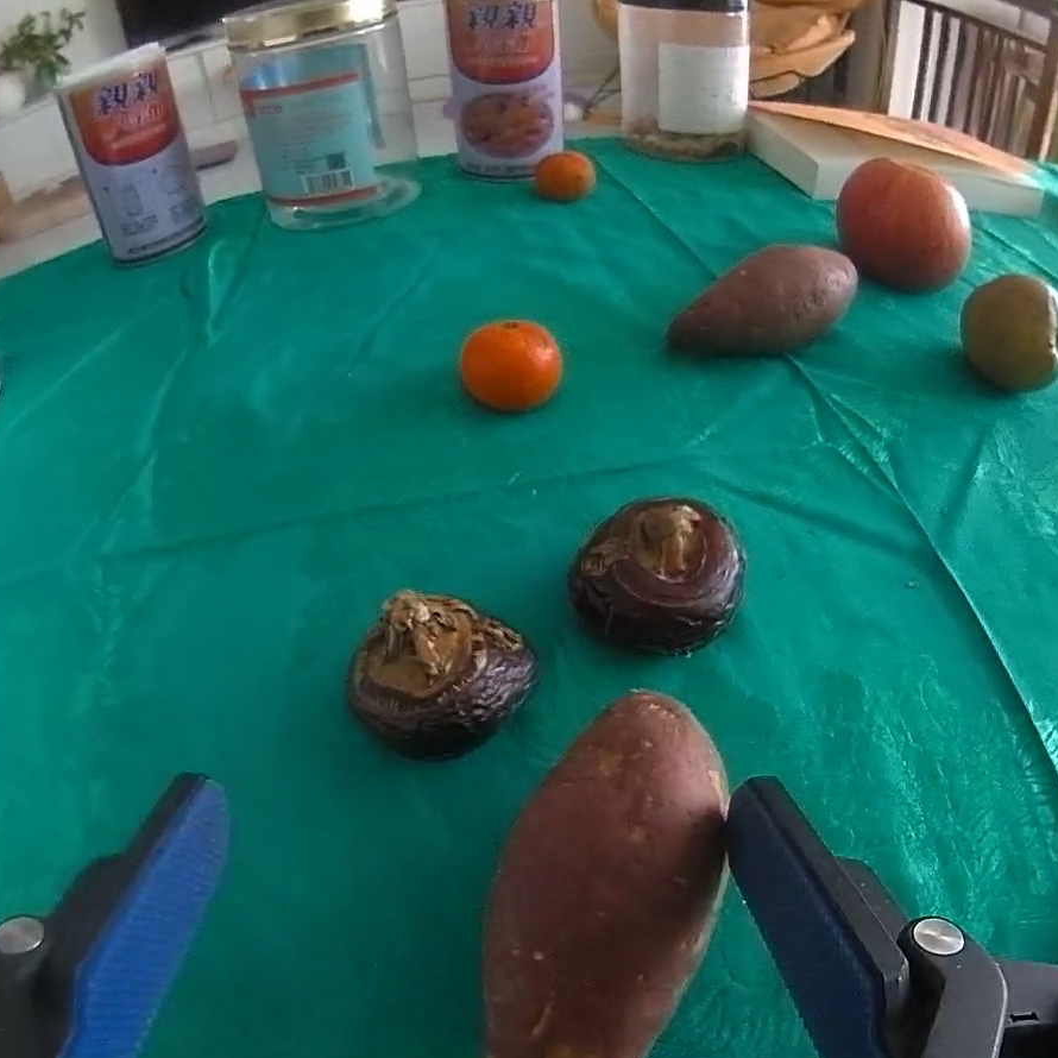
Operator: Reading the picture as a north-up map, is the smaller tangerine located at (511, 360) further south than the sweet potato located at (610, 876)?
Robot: no
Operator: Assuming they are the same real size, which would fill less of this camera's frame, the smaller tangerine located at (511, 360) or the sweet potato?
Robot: the smaller tangerine
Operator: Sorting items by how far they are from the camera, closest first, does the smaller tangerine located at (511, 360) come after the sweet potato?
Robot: yes
